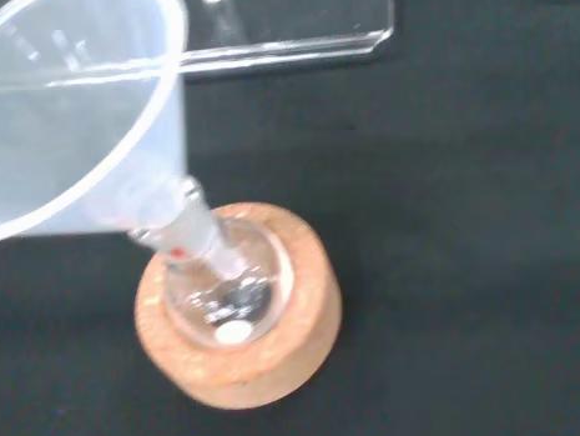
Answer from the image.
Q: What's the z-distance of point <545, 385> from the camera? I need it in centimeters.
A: 28.8 centimeters.
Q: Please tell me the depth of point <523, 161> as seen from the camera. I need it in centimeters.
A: 34.0 centimeters.
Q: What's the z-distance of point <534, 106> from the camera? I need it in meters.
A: 0.354 meters.
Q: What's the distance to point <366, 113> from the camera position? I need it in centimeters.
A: 37.6 centimeters.
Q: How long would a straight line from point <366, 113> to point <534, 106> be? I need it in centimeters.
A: 8.0 centimeters.
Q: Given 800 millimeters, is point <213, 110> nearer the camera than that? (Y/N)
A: Y.
